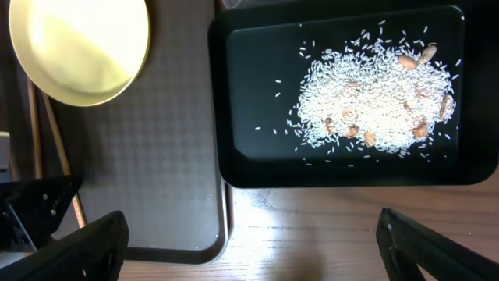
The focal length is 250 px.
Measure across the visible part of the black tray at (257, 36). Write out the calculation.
Real size ≈ 28.1 cm
Opposite edges: (214, 95), (493, 90)
Size in the image = √((493 - 214)² + (95 - 90)²) = 279 px
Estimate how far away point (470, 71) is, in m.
0.256
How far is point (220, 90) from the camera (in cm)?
29.5
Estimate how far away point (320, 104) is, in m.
0.287
